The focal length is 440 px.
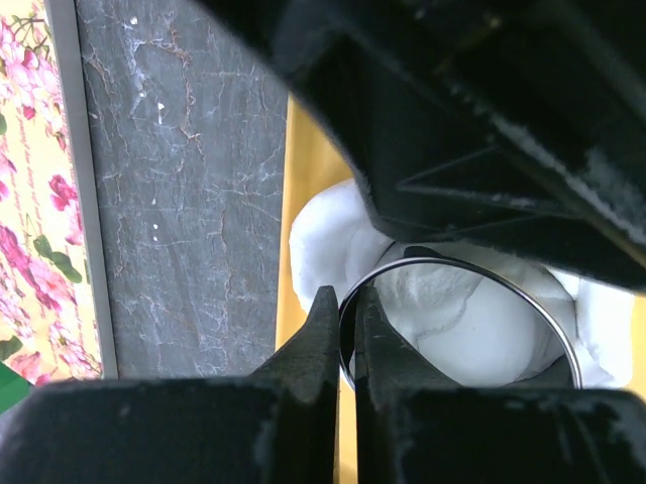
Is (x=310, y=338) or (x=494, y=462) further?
(x=310, y=338)

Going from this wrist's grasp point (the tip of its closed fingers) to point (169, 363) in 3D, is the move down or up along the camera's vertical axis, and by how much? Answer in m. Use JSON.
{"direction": "down", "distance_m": 0.053}

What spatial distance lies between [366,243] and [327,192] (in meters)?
0.02

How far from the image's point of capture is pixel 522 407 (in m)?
0.03

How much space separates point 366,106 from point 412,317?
0.295 feet

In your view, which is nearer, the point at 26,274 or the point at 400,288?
the point at 400,288

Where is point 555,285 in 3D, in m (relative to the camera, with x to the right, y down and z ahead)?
(0.067, 0.013, 0.120)

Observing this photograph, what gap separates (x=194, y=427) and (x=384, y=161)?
0.188 feet

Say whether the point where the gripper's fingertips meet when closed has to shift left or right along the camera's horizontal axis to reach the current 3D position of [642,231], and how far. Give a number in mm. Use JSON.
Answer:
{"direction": "right", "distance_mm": 31}

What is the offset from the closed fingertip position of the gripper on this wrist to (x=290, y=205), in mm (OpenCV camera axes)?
(-21, -32, 7)

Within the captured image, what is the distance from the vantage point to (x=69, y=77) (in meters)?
0.19

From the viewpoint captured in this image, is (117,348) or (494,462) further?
(117,348)

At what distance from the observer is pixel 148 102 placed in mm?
183

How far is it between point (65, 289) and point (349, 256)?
0.22 metres

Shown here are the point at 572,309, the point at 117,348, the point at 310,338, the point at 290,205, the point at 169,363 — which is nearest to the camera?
the point at 310,338

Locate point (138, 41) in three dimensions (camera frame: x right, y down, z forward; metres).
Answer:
(-0.070, -0.077, 0.172)

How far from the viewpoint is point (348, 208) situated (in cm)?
13.3

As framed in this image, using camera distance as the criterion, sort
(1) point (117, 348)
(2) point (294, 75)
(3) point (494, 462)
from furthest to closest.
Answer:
1. (1) point (117, 348)
2. (2) point (294, 75)
3. (3) point (494, 462)

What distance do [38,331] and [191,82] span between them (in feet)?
0.83

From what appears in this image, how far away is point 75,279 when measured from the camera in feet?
0.88

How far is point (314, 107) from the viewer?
63 millimetres

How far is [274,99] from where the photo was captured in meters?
0.15

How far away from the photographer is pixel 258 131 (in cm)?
16.3

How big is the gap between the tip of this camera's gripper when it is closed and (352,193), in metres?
0.04

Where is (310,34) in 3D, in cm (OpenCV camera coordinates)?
(-0.1, -2.4, 5.0)

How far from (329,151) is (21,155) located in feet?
0.60

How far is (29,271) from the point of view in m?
0.29
